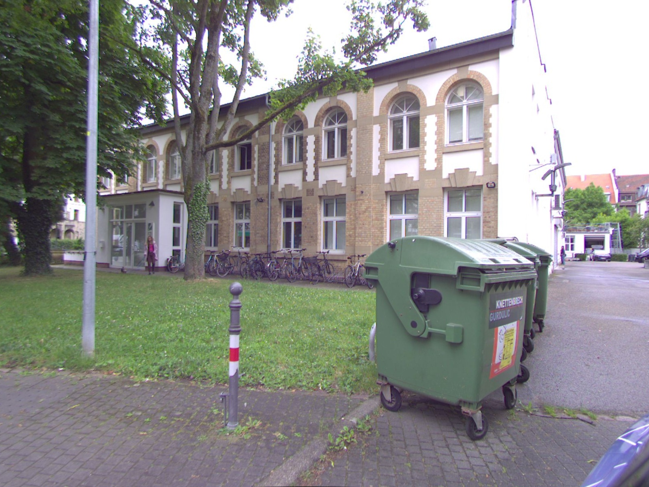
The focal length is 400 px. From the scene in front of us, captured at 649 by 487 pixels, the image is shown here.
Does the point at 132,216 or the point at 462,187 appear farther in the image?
the point at 132,216

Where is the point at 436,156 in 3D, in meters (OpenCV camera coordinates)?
(3.81, -2.86, 13.89)

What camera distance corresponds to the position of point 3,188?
12078mm

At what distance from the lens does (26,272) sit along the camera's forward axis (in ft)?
44.8

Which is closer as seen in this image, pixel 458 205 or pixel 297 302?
pixel 297 302

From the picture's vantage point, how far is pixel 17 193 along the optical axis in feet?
38.1

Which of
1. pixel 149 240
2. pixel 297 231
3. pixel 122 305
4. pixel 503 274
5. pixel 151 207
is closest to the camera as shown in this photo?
pixel 503 274

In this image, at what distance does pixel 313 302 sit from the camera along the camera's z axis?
8235mm

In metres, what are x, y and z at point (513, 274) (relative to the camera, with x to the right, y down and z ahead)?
(1.44, 0.23, 3.15)

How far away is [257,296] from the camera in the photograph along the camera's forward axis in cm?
883

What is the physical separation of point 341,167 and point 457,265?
43.6ft

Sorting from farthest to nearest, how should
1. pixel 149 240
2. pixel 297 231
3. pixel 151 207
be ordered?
1. pixel 297 231
2. pixel 151 207
3. pixel 149 240

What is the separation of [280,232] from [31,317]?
39.1 feet

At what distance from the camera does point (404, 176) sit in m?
14.4

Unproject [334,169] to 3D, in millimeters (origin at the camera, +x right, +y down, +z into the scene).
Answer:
(371, -2836, 16065)

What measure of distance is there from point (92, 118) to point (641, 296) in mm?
14252

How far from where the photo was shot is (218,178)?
63.7 feet

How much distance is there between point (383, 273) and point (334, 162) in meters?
13.1

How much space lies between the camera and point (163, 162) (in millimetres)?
21685

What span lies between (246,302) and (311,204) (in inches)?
365

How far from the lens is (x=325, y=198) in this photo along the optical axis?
55.6 ft

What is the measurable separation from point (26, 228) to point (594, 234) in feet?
219

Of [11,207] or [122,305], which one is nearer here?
[122,305]
